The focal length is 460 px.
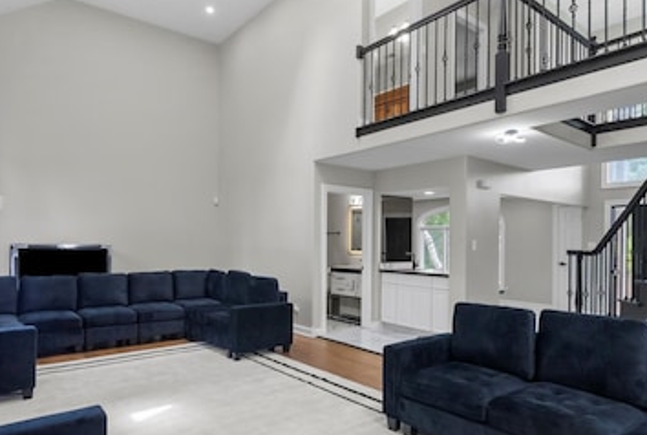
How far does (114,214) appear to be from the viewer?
24.0 ft

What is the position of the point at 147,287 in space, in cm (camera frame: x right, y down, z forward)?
(-249, 101, 630)

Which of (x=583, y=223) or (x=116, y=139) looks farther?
(x=583, y=223)

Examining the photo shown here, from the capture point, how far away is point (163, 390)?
3791 mm

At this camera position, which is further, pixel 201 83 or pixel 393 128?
pixel 201 83

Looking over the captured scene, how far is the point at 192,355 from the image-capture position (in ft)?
16.4

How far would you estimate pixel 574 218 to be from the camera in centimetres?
890

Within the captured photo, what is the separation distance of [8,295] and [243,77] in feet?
16.4

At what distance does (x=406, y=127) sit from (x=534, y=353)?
3065 millimetres

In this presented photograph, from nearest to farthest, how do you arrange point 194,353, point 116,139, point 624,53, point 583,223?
point 624,53, point 194,353, point 116,139, point 583,223

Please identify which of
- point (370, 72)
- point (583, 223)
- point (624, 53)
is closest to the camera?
point (624, 53)

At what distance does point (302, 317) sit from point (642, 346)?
15.1 feet

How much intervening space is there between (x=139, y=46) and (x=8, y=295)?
4.67 m

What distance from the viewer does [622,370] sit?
2533 millimetres

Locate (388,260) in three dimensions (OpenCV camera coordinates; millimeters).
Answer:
(1115, 796, 8091)

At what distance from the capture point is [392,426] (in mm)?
3045

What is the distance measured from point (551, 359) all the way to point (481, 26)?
6.47 m

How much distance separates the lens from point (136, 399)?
356 centimetres

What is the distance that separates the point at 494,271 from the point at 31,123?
6.87 metres

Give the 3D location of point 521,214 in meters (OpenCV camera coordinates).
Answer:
(3.87, 0.01, 9.31)

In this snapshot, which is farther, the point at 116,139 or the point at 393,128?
the point at 116,139

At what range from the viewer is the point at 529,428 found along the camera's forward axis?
2360 millimetres

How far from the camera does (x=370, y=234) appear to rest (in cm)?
704
